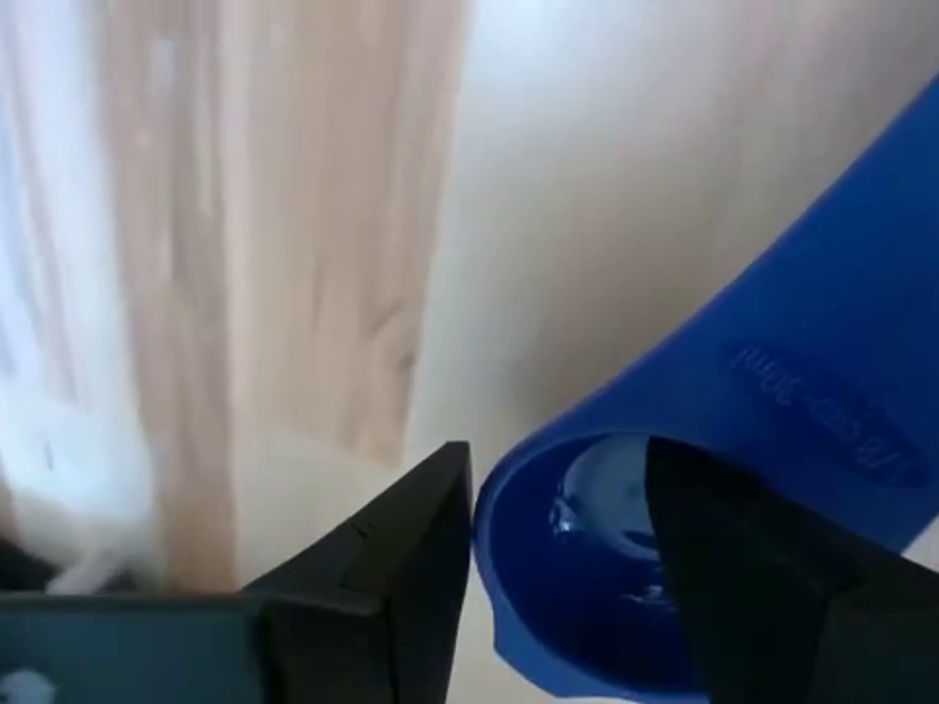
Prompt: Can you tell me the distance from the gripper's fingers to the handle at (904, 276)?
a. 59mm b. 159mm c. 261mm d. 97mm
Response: a. 59mm

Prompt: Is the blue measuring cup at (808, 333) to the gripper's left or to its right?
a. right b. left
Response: a. right

